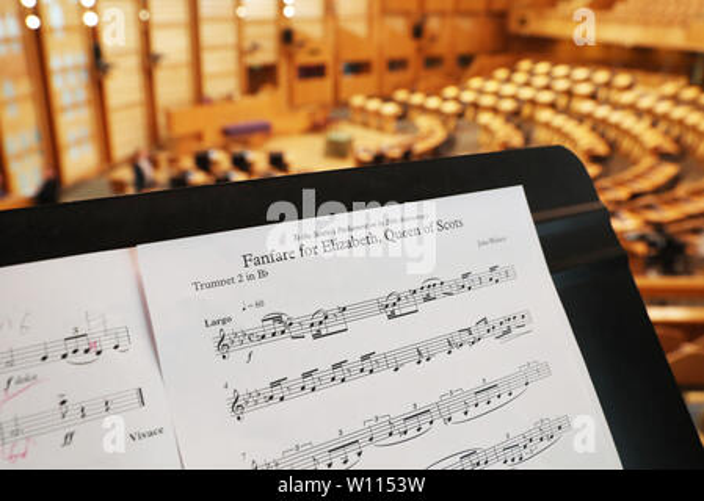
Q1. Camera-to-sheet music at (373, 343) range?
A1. 0.482 m

